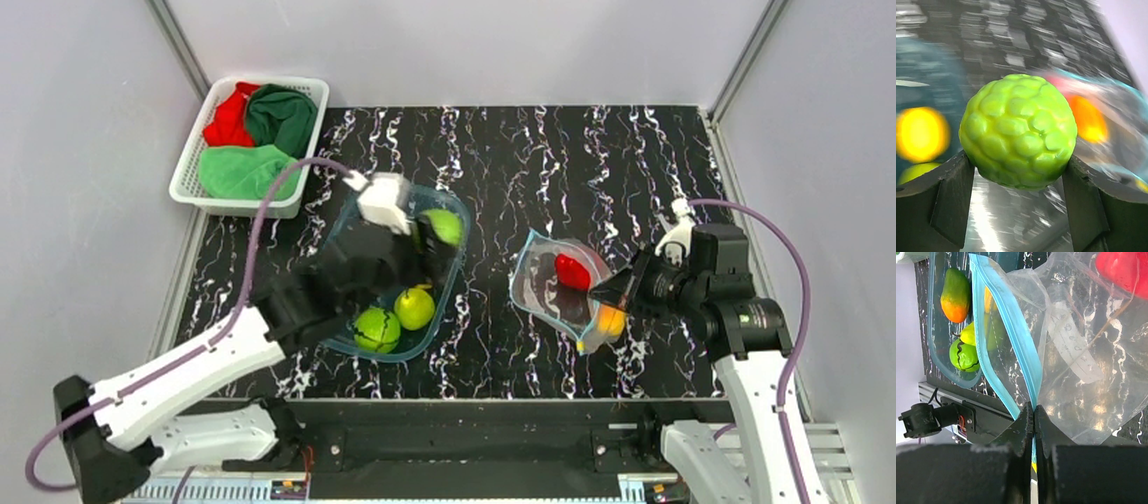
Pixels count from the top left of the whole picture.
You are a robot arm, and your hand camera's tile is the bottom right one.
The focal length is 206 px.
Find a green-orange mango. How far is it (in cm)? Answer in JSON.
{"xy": [955, 294], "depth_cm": 47.4}
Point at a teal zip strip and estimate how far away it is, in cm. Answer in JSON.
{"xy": [1017, 333], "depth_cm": 13.1}
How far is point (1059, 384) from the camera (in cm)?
37.3
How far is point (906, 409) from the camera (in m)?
0.818
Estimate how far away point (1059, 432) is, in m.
0.092
